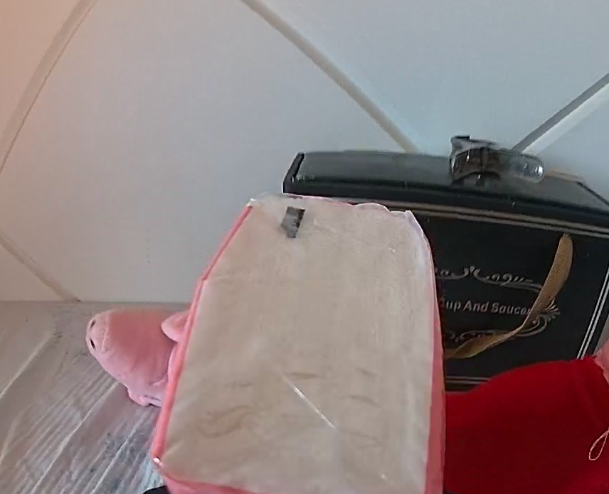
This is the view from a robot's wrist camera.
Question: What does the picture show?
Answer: It shows a pale object with pink edges in front of a black cup and saucer box, with a pink plush toy and something red nearby.

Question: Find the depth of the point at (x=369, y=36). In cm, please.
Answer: 36.4 cm

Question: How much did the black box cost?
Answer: The photo doesn't show what the black box cost, so I can't tell.

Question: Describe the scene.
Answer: A pale, pink-edged object stands upright in front of a black box with gold-toned decoration and a ribbon. A pink plush toy lies to the left on a greyish wood-look surface, and something red is at the lower right. Behind them is a white wall crossed by light grey lines.

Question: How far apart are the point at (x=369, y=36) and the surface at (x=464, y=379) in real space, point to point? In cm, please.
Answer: 31.2 cm

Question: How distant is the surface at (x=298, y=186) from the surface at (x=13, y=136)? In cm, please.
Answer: 37.1 cm

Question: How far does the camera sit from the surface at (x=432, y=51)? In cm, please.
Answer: 36.1 cm

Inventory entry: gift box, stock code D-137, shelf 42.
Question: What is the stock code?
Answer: D-137

